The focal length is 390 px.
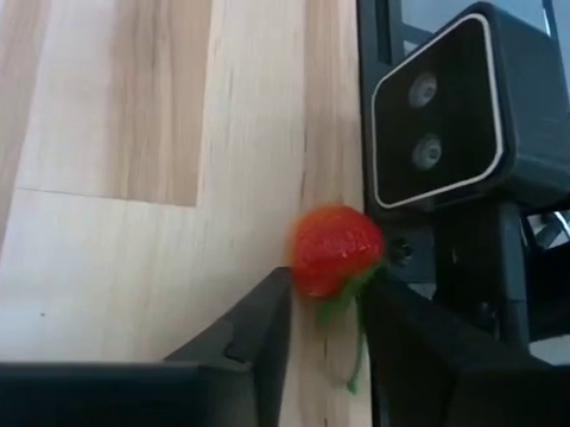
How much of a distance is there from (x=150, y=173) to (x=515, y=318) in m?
0.10

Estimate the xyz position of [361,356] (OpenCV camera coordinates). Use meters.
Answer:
(0.022, 0.041, 0.110)

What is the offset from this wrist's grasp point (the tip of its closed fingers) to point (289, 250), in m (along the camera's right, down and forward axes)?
(-0.012, -0.010, 0.001)

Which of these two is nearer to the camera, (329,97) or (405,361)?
(405,361)

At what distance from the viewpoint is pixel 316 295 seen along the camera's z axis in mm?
101

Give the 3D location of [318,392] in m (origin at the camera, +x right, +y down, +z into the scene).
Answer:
(0.009, 0.049, 0.104)

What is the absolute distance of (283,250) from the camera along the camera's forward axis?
0.360 ft

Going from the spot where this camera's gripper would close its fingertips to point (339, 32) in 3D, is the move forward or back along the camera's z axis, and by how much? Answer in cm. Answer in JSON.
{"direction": "forward", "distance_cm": 2.6}

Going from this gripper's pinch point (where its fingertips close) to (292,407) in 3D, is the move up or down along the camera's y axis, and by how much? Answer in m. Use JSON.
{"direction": "down", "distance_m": 0.031}

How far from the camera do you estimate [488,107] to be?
0.276 feet

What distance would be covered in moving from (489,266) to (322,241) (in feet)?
0.13

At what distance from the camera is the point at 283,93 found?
0.12 m

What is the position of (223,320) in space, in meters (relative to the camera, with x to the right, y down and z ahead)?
(-0.011, 0.020, 0.071)

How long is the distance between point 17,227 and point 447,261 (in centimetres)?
10.6

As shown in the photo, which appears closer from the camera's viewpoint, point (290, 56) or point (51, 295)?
point (51, 295)

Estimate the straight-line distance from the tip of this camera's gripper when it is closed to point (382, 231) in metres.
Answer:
0.02

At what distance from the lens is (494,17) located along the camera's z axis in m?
0.09

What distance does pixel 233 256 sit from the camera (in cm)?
10.5

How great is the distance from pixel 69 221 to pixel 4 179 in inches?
0.67

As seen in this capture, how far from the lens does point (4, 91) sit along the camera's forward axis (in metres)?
0.09

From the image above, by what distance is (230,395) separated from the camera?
0.152 ft

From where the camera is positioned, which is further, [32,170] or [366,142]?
[366,142]

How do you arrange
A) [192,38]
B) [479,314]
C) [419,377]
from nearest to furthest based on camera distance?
[419,377] → [479,314] → [192,38]

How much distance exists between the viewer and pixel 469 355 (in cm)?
5.9

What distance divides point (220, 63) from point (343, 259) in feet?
0.23

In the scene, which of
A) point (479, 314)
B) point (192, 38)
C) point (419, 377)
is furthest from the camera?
point (192, 38)

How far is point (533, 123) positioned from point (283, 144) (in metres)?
0.07
